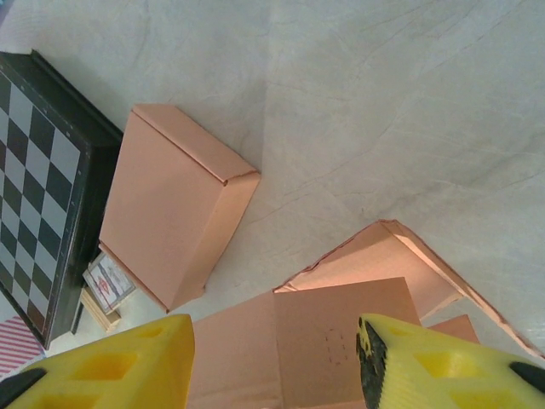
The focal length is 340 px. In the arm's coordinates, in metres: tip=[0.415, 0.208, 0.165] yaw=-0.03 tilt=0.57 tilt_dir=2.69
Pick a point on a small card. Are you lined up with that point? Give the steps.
Small card: pixel (109, 282)
Where the gripper would land: (389, 212)
Offset right in the picture ≈ -0.298 m
Offset up in the picture ≈ -0.116 m
Picture right, in the arm's axes = (cos(yaw), sin(yaw)) = (cos(-0.03), sin(-0.03)) = (1.000, -0.030)
Picture up, in the arm's axes = (-sin(yaw), cos(yaw)) = (0.030, 1.000)
Move = offset right · picture right + offset up · picture up = -0.298 · (1.000, -0.030) + (-0.116) · (0.030, 1.000) = (-0.301, -0.107) m
Goal = tip + move = (0.415, 0.208) + (-0.301, -0.107) = (0.114, 0.101) m
Length of the move = √((-0.301)² + (-0.107)²) = 0.319 m
Lined up (within 0.02 m)? 0.319 ≥ 0.02, so no
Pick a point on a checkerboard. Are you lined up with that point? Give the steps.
Checkerboard: pixel (34, 170)
Where the gripper would land: (389, 212)
Offset right in the picture ≈ -0.363 m
Offset up in the picture ≈ 0.012 m
Picture right, in the arm's axes = (cos(yaw), sin(yaw)) = (cos(-0.03), sin(-0.03)) = (1.000, -0.030)
Picture up, in the arm's axes = (-sin(yaw), cos(yaw)) = (0.030, 1.000)
Move = offset right · picture right + offset up · picture up = -0.363 · (1.000, -0.030) + 0.012 · (0.030, 1.000) = (-0.363, 0.023) m
Goal = tip + move = (0.415, 0.208) + (-0.363, 0.023) = (0.052, 0.231) m
Length of the move = √((-0.363)² + 0.023²) = 0.364 m
Lined up (within 0.02 m)? 0.364 ≥ 0.02, so no
